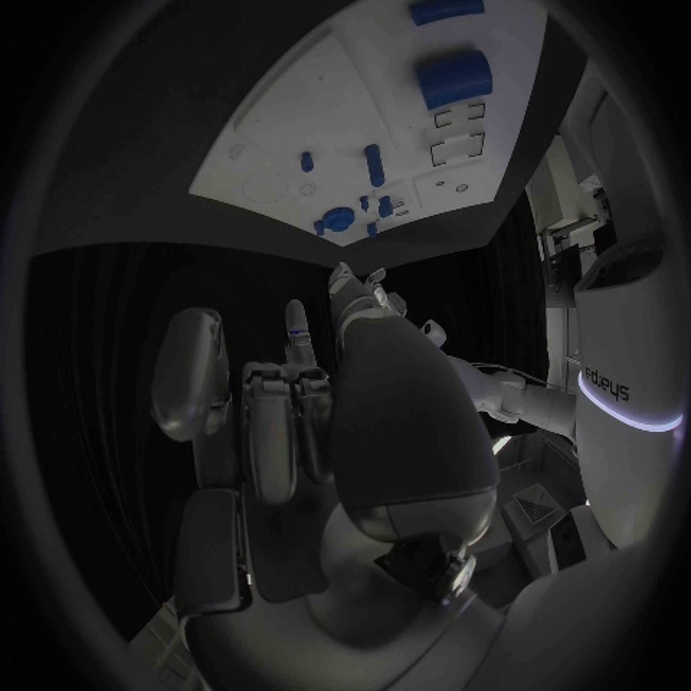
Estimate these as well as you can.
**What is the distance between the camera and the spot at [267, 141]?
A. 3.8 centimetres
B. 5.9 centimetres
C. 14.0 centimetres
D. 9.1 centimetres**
C

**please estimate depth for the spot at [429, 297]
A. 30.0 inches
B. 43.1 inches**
B

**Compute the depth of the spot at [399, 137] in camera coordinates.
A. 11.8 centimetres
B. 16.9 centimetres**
B

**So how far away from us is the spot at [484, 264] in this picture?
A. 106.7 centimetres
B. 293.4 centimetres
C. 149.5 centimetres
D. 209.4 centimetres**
A

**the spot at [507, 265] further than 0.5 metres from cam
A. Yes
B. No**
A

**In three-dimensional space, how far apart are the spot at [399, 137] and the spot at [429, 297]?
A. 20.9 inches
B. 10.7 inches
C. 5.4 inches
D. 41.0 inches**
D

